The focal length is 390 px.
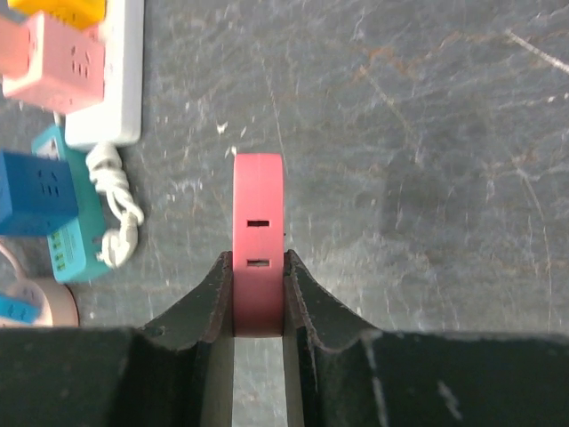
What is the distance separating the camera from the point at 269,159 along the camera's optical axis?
12.8 cm

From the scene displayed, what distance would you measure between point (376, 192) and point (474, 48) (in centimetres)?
10.7

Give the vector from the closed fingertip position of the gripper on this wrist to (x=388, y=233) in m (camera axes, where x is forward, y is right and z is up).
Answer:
(0.109, 0.078, 0.004)

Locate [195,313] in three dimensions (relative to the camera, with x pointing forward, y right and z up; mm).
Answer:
(85, -20, -22)

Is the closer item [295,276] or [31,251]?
[295,276]

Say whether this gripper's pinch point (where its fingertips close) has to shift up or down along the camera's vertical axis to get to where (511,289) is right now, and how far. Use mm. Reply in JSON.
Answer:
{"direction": "down", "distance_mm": 26}

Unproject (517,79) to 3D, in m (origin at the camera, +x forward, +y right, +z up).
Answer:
(0.235, 0.138, 0.080)

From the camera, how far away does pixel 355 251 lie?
266 millimetres

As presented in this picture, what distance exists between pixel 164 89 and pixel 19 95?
123 mm

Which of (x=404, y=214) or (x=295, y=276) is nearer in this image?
(x=295, y=276)

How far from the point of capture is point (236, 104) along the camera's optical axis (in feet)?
1.048

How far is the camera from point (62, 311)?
36.5cm

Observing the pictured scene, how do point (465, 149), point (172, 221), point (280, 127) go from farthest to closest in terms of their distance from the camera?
point (172, 221)
point (280, 127)
point (465, 149)

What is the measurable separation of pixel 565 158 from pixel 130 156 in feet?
1.121

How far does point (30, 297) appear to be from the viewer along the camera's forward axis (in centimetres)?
36.9

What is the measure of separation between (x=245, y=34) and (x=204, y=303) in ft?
0.947

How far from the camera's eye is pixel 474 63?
0.806 ft

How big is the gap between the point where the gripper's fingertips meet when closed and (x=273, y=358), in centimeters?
16.2

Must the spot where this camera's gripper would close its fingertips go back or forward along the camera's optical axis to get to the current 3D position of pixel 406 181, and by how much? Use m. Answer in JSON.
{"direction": "forward", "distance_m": 0.107}

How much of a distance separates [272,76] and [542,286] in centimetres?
23.1

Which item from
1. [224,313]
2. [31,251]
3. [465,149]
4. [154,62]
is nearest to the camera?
[224,313]

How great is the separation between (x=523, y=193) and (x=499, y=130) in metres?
0.040

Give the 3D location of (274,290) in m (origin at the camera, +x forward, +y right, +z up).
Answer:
(0.121, -0.003, -0.024)

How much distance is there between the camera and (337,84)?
28.3cm

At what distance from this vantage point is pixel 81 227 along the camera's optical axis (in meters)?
0.345

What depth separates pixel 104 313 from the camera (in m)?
0.363

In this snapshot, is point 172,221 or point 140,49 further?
point 140,49
